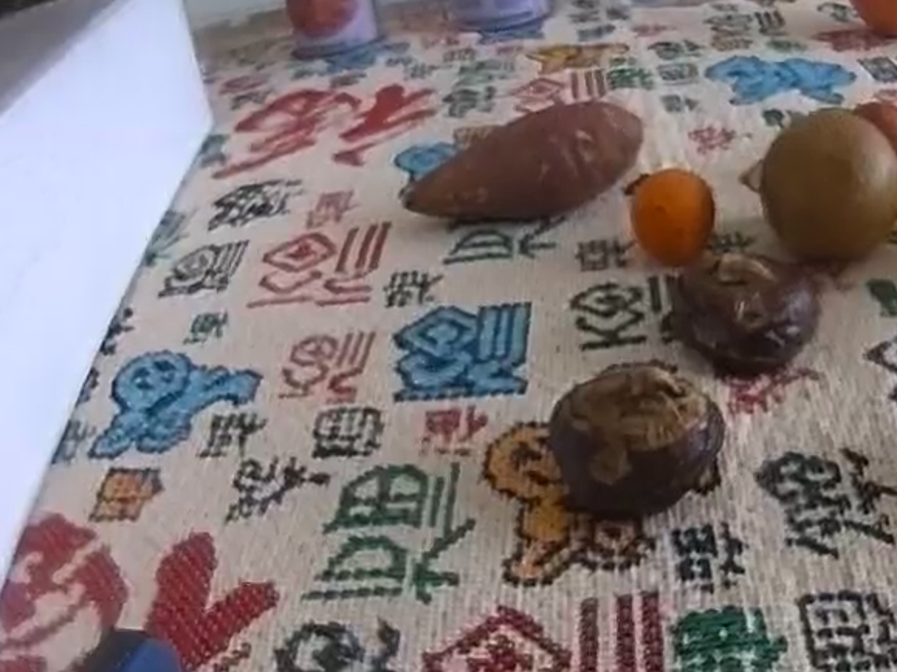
[request] In an unaltered print of this photo, which half, left or right, should you tell a friend to check for the green-brown round fruit located at (831, 171)?
[reply] Right.
[request] Does a push to the right in the image carry the sweet potato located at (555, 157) away from or toward the green-brown round fruit located at (831, 171)?
[reply] Toward.
